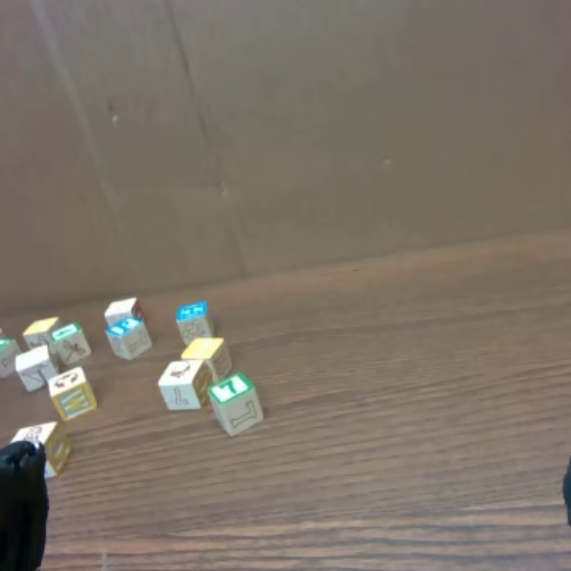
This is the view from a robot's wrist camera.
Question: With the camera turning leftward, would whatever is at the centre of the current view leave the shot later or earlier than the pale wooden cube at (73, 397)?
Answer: Earlier.

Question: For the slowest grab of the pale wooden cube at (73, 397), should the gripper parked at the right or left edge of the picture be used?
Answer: Right.

